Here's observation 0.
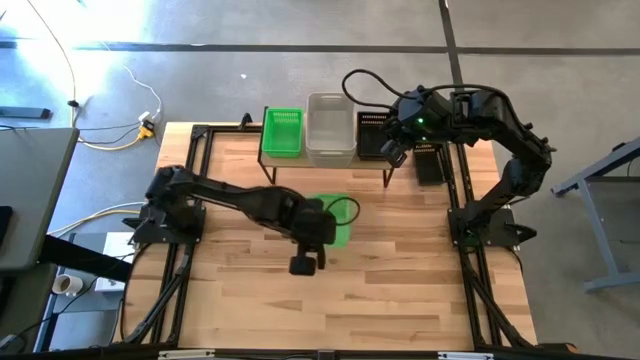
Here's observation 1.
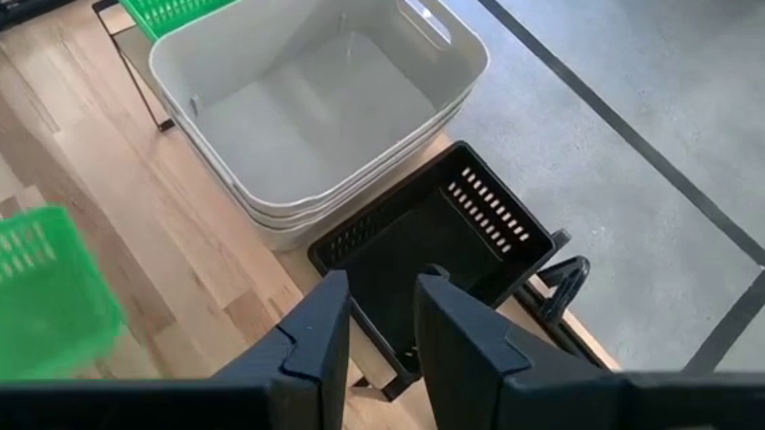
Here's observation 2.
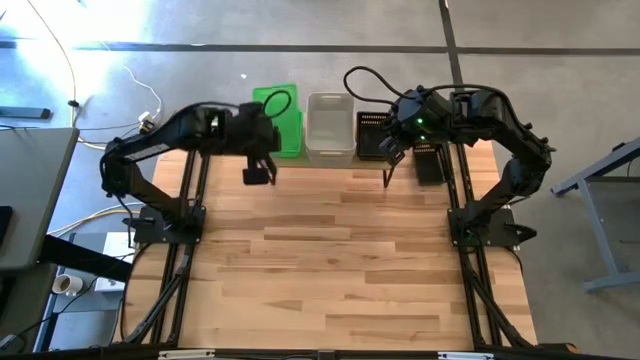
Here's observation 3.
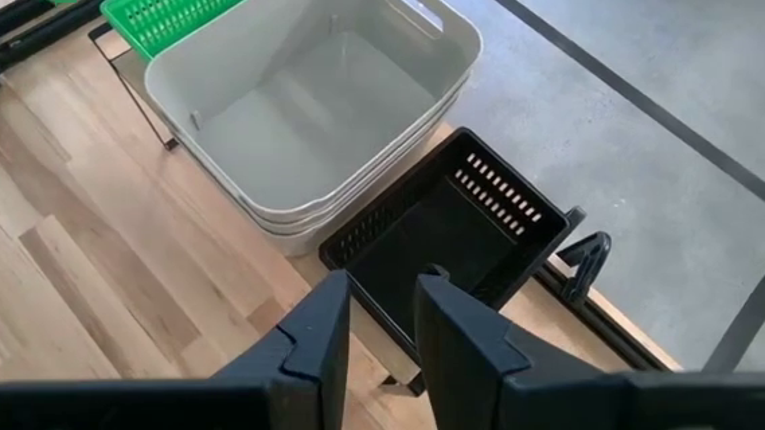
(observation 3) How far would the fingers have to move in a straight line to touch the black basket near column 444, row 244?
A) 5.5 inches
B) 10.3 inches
B) 10.3 inches
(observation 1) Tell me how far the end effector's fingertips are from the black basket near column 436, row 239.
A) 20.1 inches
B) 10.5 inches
B) 10.5 inches
